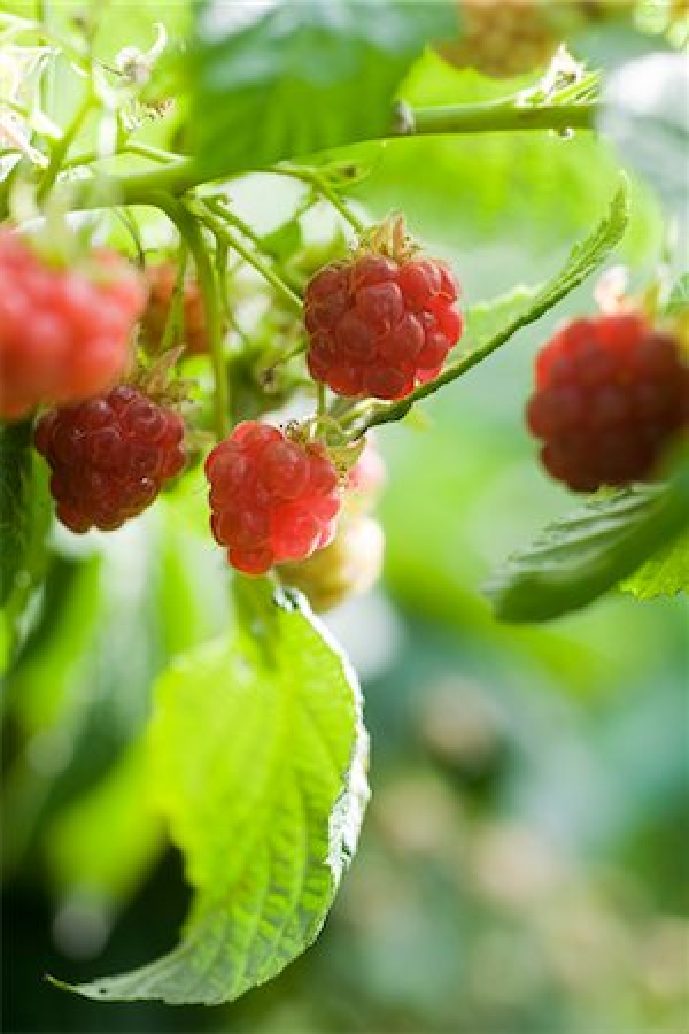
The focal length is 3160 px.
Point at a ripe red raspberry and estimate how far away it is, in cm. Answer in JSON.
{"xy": [380, 325], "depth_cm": 36.1}
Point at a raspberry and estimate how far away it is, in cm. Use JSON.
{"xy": [269, 497], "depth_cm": 36.9}
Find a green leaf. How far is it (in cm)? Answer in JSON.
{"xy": [251, 800], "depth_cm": 45.5}
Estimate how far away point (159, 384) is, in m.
0.382
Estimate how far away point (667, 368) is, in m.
0.341
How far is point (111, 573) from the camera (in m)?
0.555
